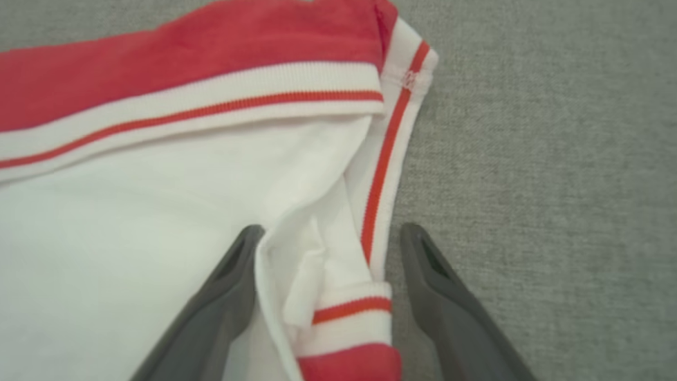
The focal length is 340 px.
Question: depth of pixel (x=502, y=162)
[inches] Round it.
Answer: 4 in from the camera.

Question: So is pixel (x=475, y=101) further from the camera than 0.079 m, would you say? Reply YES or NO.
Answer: YES

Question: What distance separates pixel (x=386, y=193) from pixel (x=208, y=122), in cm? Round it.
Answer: 6 cm or so.

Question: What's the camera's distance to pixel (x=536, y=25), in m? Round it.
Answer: Around 0.13 m.

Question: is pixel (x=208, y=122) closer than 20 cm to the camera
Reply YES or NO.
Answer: YES

